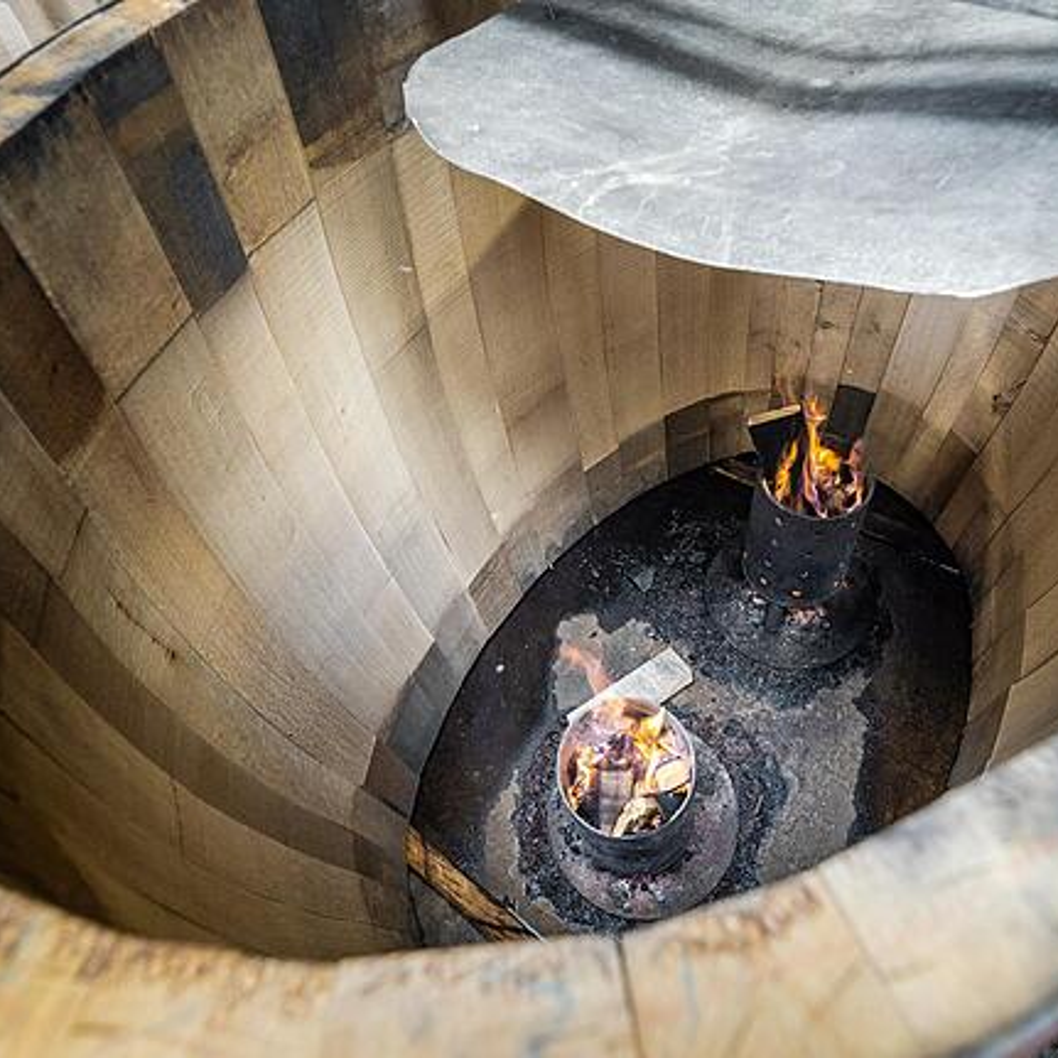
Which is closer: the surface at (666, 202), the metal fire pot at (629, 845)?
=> The surface at (666, 202)
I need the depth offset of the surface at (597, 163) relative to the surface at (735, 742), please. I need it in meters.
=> -0.93 m
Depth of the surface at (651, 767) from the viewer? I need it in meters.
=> 2.00 m
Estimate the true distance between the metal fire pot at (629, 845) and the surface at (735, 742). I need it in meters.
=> 0.37 m
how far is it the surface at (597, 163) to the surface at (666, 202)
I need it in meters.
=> 0.10 m
